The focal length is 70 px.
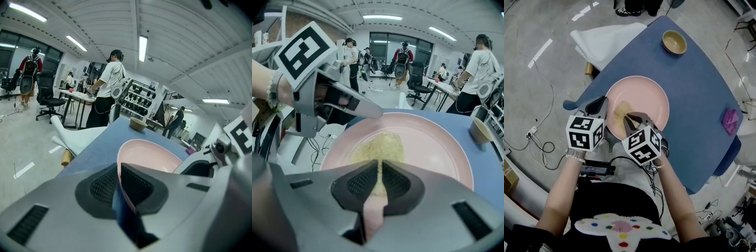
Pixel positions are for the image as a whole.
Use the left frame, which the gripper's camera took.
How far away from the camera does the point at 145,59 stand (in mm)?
2307

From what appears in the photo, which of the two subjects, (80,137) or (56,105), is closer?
(80,137)

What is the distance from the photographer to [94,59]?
3165mm

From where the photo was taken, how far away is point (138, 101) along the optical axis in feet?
10.720

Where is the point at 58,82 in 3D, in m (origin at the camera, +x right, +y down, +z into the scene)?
(-3.485, -2.333, 2.618)

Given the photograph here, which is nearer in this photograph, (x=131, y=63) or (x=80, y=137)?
(x=80, y=137)

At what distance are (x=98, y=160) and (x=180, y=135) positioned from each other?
5934mm

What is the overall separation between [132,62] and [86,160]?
4.079m

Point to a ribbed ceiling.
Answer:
(182,29)

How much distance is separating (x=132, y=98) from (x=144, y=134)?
3.107 meters

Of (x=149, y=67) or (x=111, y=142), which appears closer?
(x=111, y=142)

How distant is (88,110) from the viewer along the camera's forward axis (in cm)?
281.1

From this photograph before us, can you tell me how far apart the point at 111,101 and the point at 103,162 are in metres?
1.025

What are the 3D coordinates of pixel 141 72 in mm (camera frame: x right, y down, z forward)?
(821, -2658, 3201)

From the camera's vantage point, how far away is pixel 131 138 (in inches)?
12.12

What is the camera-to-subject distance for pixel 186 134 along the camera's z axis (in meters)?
4.248

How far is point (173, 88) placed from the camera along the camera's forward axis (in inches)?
125.98

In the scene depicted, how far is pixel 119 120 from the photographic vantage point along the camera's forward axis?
0.469m
